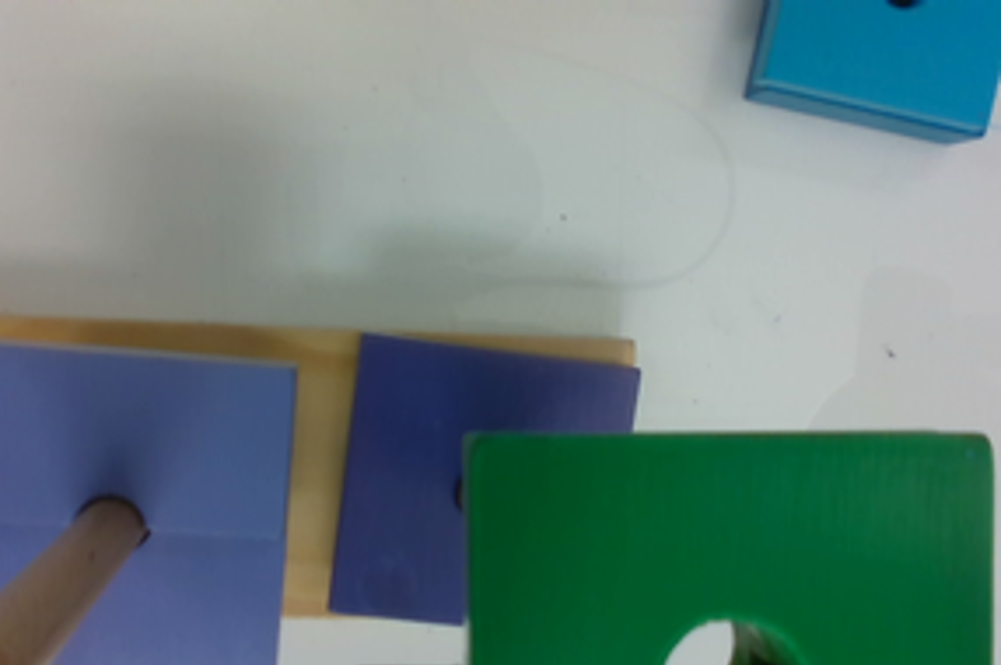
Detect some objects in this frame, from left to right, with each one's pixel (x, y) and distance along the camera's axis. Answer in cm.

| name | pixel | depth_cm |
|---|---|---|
| blue square block | [400, 551] | 29.9 |
| blue square block | [915, 68] | 30.9 |

